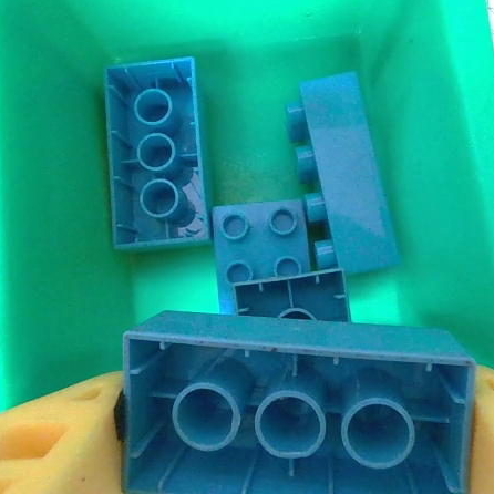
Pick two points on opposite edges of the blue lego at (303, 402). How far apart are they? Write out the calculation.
Real span: about 6.1 cm
Edge pixels: (126, 402), (473, 402)
Apparent span = 473 - 126 = 347 px
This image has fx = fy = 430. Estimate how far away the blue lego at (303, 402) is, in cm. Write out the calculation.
Depth = focal length * real span / apparent span = 430 * 6.1 / 347 = 7.6 cm
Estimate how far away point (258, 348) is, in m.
0.075
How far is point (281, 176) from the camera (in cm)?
16.4
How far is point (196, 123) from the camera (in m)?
0.147
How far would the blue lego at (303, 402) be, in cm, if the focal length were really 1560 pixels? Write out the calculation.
Depth = focal length * real span / apparent span = 1560 * 6.1 / 347 = 27.4 cm
